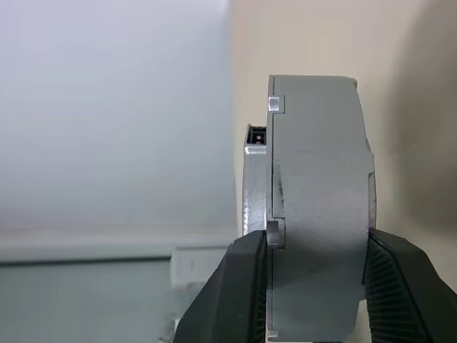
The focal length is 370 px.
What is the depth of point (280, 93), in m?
0.110
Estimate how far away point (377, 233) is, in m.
0.088
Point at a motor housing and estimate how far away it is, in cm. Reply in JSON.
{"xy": [320, 191], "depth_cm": 9.0}
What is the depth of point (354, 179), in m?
0.091
